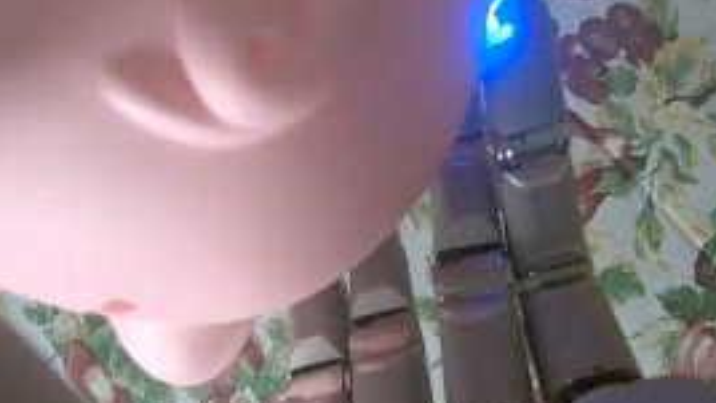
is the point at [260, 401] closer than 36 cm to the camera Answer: no
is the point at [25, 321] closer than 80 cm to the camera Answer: yes
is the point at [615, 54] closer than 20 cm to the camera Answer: no
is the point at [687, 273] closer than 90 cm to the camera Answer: yes
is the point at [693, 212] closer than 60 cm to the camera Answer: yes
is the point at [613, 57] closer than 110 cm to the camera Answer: yes
